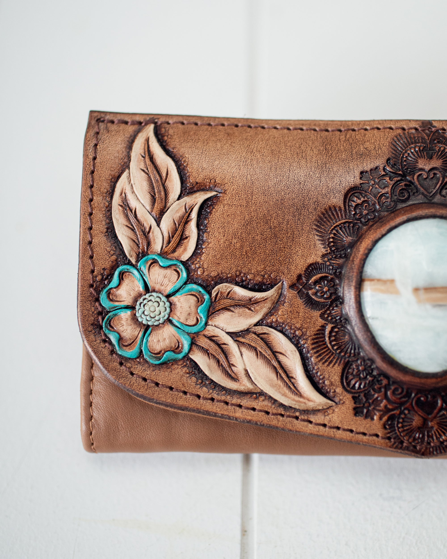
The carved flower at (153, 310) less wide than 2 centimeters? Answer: no
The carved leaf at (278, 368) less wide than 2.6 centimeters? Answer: yes
